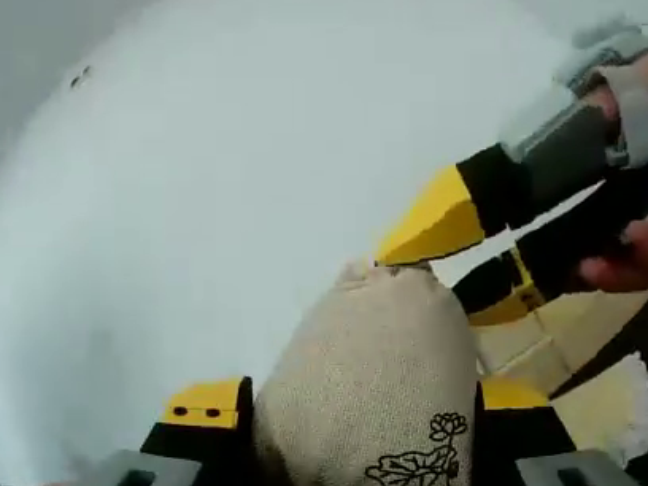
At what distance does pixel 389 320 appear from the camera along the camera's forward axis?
105mm

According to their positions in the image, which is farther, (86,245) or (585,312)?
(86,245)

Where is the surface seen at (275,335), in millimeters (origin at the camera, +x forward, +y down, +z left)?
(574, 164, 87)

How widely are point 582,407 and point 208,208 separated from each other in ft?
2.257

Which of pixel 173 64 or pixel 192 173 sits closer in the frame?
pixel 192 173

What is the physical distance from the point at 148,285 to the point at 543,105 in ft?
2.465

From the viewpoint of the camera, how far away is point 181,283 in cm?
64.6

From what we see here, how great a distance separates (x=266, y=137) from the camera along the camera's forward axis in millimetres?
684

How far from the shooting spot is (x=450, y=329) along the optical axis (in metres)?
0.102

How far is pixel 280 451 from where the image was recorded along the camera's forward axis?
0.077 metres

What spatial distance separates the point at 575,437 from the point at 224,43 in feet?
3.505

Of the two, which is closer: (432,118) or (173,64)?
(432,118)

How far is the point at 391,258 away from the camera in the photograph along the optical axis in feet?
0.411

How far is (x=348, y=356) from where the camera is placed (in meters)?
0.097

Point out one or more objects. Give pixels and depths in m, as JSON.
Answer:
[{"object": "beige cloth pouch", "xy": [367, 372], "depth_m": 0.092}]

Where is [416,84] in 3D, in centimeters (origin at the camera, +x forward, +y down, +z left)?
(63.0, -33.1, -19.1)

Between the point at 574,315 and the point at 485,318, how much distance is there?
24.6 cm

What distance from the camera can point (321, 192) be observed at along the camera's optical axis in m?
0.619
